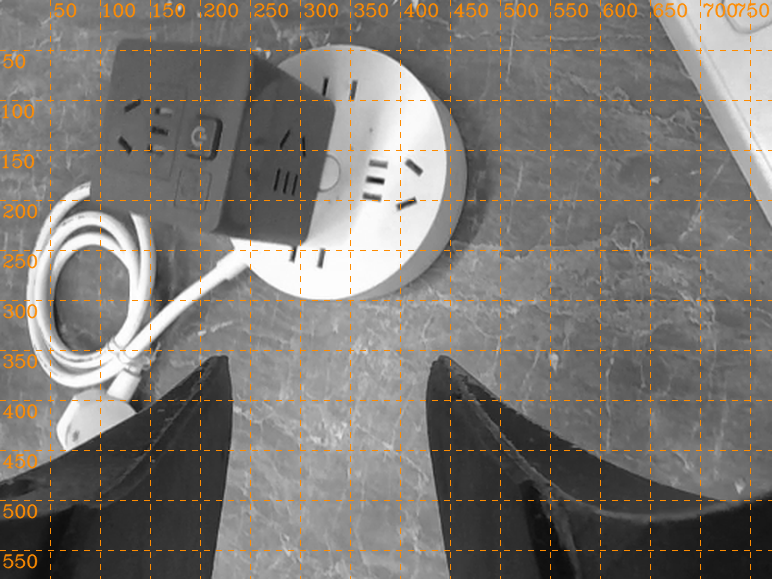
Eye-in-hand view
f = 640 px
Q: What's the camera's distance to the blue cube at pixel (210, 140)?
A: 20.0 cm.
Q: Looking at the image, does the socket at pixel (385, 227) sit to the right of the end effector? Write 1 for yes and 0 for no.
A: 1
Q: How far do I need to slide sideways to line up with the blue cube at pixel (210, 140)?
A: 3.8 cm left.
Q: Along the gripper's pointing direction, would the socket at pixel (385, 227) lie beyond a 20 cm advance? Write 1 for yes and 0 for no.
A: 0
